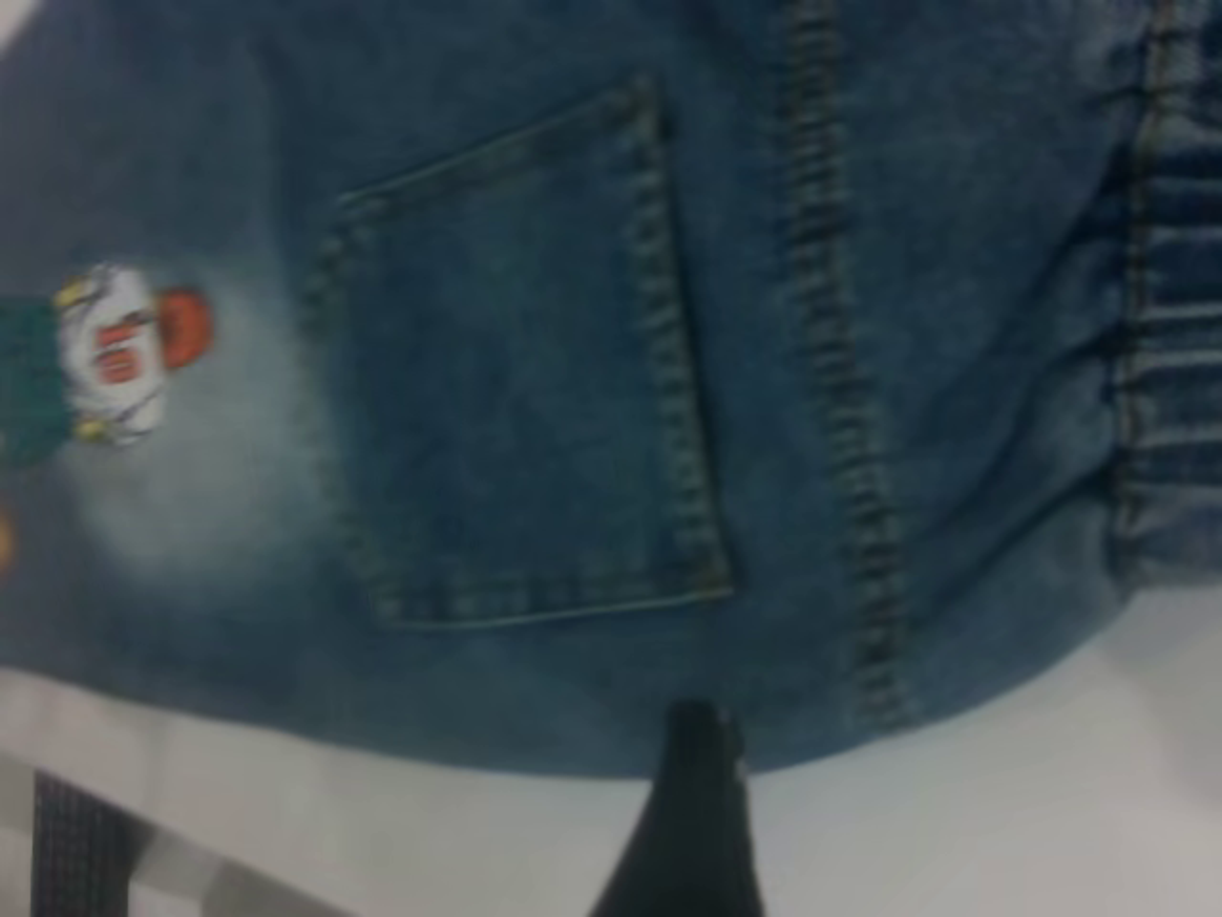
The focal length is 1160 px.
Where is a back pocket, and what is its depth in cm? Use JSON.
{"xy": [516, 469], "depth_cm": 30.9}
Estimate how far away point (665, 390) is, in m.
0.279
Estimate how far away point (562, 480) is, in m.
0.300
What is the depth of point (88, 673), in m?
0.444
